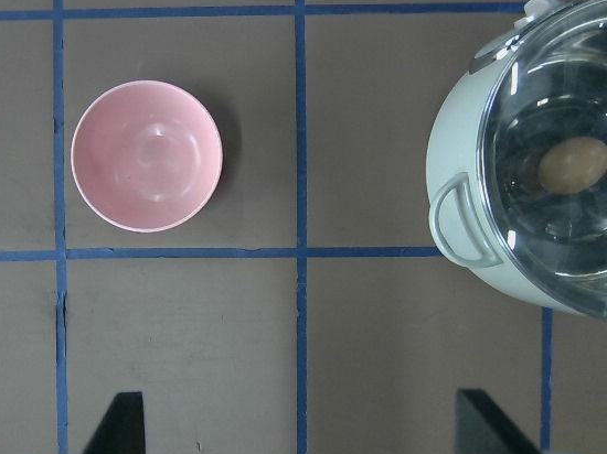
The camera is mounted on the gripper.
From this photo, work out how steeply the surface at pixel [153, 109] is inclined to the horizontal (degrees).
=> 57
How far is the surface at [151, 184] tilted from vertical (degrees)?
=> 88
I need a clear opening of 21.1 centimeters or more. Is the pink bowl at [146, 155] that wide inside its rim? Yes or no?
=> no
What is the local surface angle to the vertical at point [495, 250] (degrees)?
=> 18
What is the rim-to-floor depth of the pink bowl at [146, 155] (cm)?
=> 4.8
